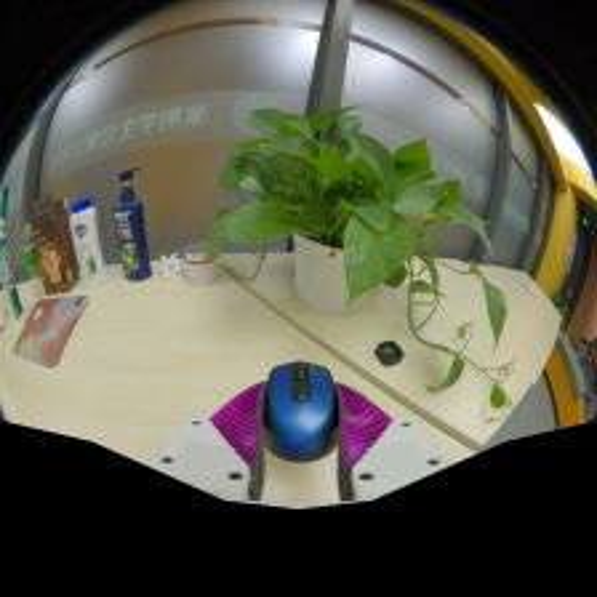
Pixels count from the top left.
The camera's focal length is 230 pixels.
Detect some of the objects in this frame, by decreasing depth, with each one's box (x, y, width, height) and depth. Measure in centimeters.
1. small white figurine: [160, 253, 24, 30], 44.2 cm
2. white cup: [181, 243, 38, 45], 41.4 cm
3. dark blue pump bottle: [112, 168, 40, 112], 33.4 cm
4. small black object: [376, 341, 26, 24], 32.6 cm
5. potted green plant: [208, 107, 306, 303], 23.1 cm

